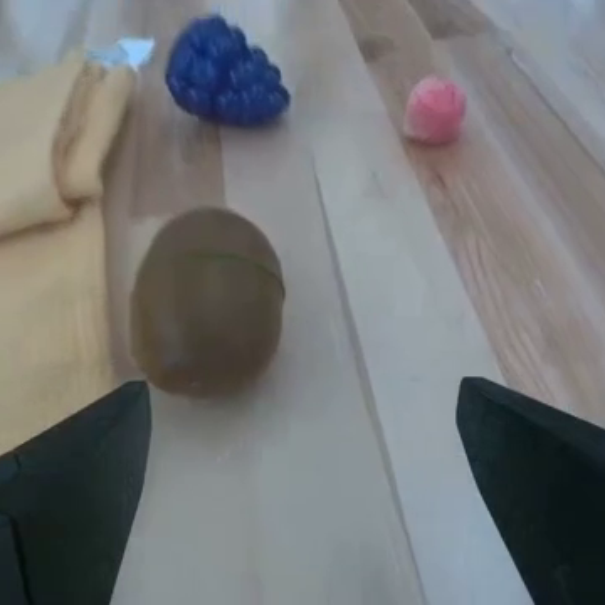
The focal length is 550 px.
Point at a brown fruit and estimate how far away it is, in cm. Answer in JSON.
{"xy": [205, 299], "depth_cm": 16.5}
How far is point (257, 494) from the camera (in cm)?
16.8
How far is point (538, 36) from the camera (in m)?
0.31
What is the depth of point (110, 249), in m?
0.24
